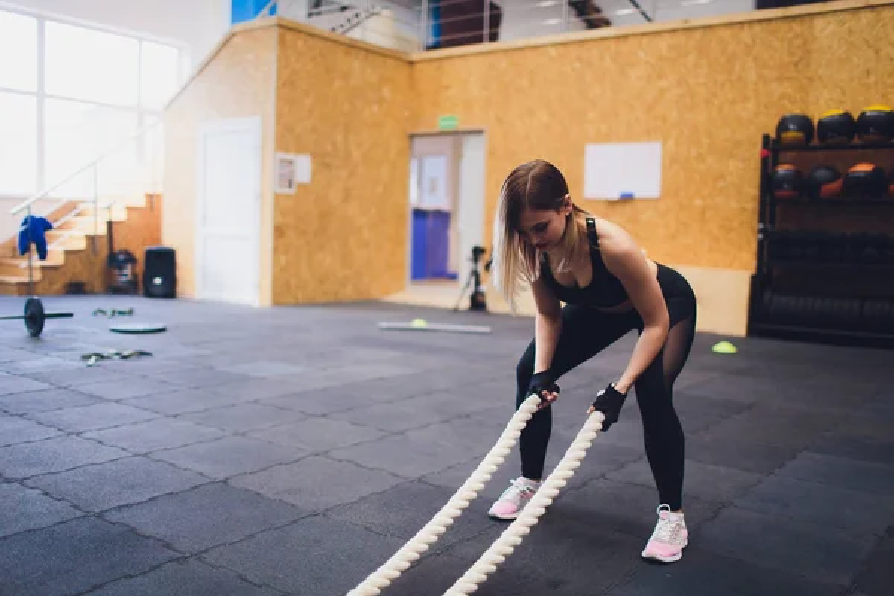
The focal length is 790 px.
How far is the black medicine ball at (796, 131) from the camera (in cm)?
683.6
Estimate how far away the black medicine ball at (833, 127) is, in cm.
662.9
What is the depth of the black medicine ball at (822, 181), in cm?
670.3
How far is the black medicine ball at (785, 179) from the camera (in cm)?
677.5
